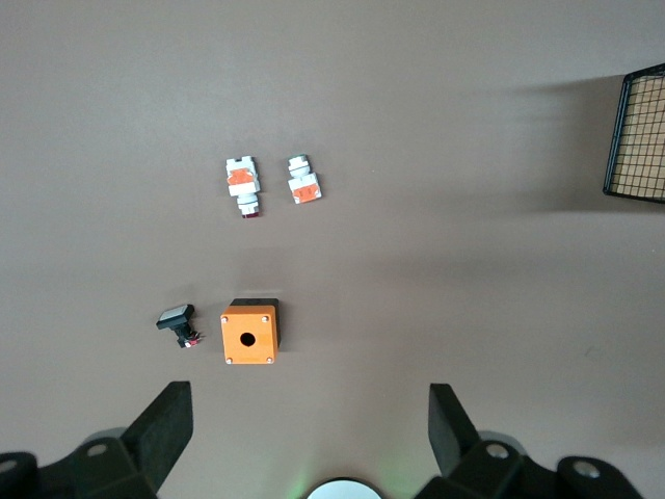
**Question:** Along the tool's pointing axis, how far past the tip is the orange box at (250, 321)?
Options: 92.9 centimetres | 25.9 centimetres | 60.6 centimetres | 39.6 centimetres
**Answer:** 39.6 centimetres

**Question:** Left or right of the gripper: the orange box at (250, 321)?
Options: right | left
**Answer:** left

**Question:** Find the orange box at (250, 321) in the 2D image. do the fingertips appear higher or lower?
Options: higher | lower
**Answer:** lower

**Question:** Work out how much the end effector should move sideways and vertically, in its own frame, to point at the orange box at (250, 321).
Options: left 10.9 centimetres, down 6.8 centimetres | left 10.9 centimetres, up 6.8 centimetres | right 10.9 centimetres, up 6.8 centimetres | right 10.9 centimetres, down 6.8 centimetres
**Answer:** left 10.9 centimetres, down 6.8 centimetres

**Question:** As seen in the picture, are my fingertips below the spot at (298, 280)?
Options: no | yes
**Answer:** yes

